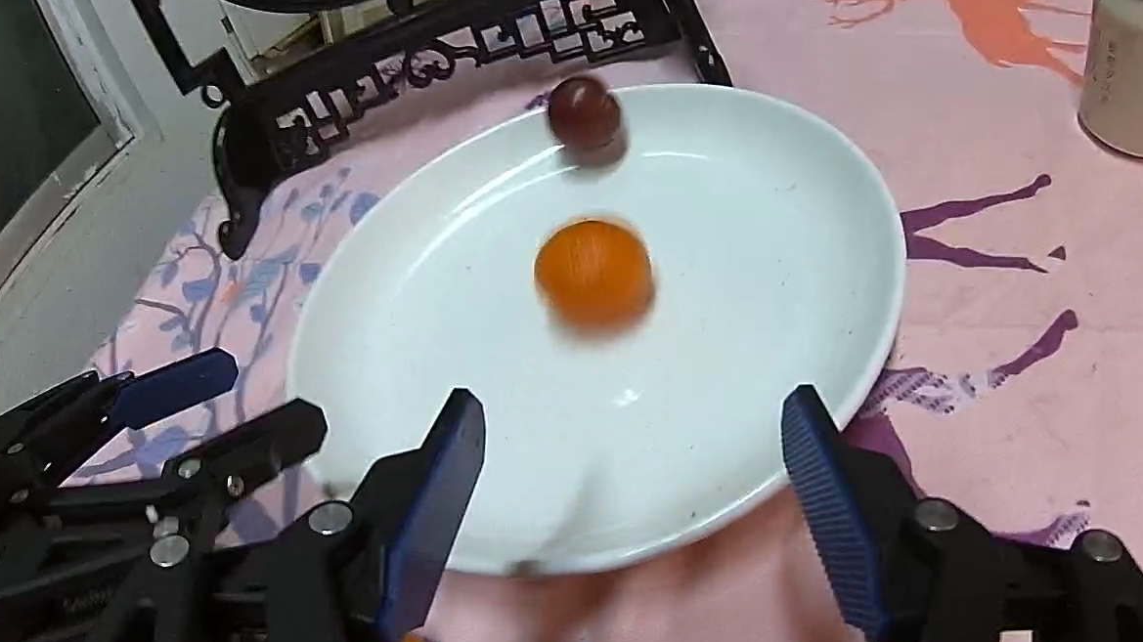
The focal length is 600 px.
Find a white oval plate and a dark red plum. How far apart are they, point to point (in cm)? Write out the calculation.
White oval plate: at (793, 244), depth ≈ 24.1 cm
Dark red plum: at (585, 117), depth ≈ 29.3 cm
Difference across the image ≈ 11.0 cm
Depth difference = 29.3 - 24.1 = 5.2 cm
Distance = √(difference across the image² + depth difference²) = √(11.0² + 5.2²) = 12.2 cm
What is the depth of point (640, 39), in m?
0.411
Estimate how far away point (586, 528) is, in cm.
17.2
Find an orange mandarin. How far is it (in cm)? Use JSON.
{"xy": [594, 271], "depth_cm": 22.4}
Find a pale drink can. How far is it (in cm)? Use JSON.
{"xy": [1140, 59], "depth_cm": 19.7}
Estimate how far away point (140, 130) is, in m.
0.953
